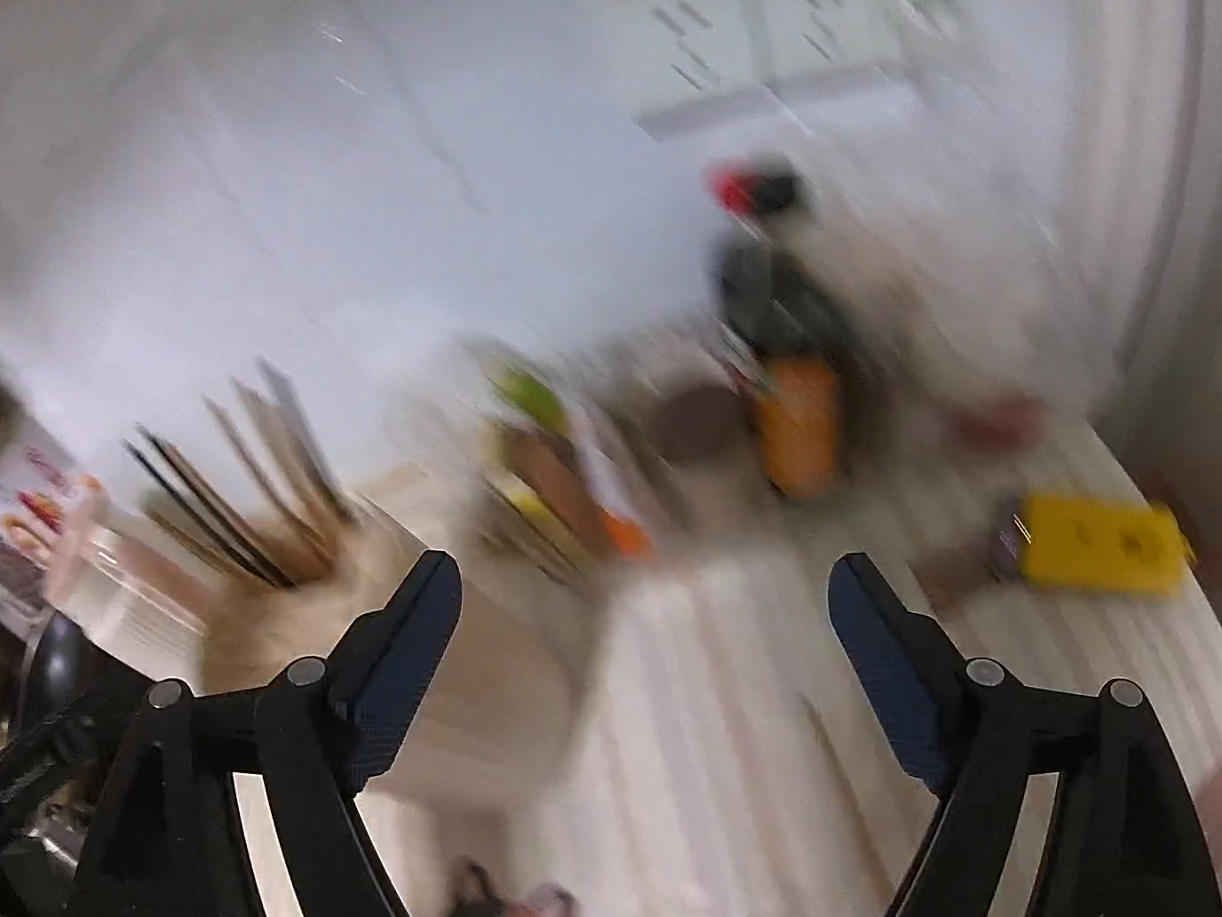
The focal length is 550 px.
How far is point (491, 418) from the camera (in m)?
0.320
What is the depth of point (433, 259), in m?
0.332
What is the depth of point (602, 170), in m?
0.319
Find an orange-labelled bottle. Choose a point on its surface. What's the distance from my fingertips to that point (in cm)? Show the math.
Where the fingertips would meet: pixel (650, 563), depth ≈ 12.9 cm
Orange-labelled bottle: pixel (795, 422), depth ≈ 30.8 cm
Forward = object depth - fingertip depth = 30.8 - 12.9 = 17.9 cm
Right of the fingertips ≈ 8.5 cm
Down from the fingertips ≈ -3.0 cm
Total distance = √(forward² + right² + down²) = √(17.9² + 8.5² + (-3.0)²) = 20.0 cm
